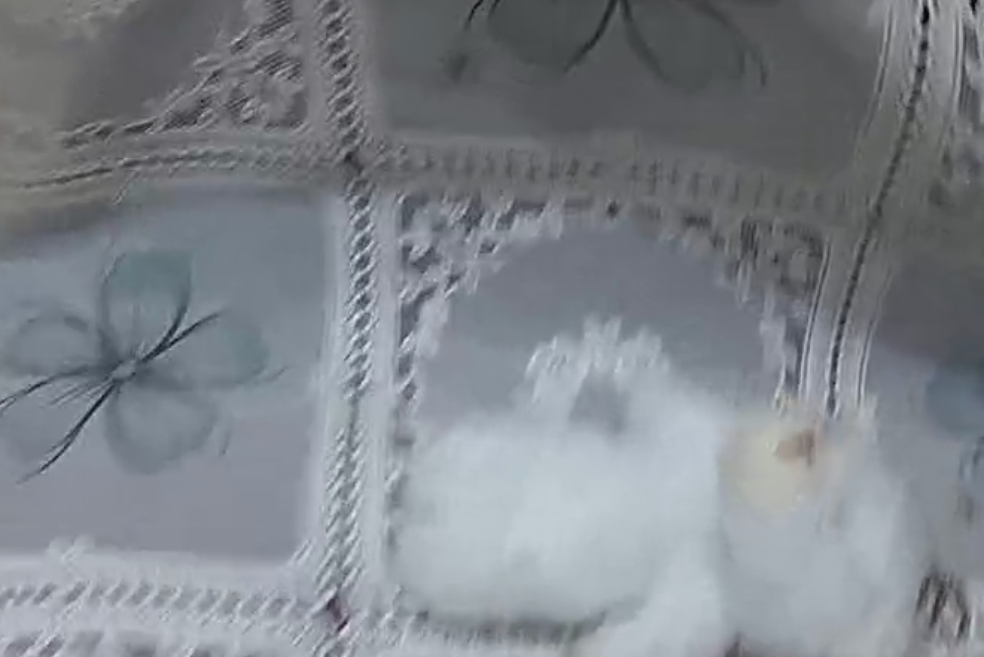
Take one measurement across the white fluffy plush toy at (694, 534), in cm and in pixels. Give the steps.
Real size ≈ 11.4 cm
Opposite edges: (396, 539), (918, 531)
Apparent size = √((918 − 396)² + (539 − 531)²) = 522 px
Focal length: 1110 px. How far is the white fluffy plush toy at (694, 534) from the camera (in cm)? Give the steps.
Distance = focal length × real size / apparent size = 1110 × 11.4 / 522 = 24.2 cm
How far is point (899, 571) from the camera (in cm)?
22.8
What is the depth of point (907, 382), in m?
0.286
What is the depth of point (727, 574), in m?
0.224
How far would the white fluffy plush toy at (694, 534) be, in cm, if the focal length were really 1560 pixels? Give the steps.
Distance = focal length × real size / apparent size = 1560 × 11.4 / 522 = 34.1 cm
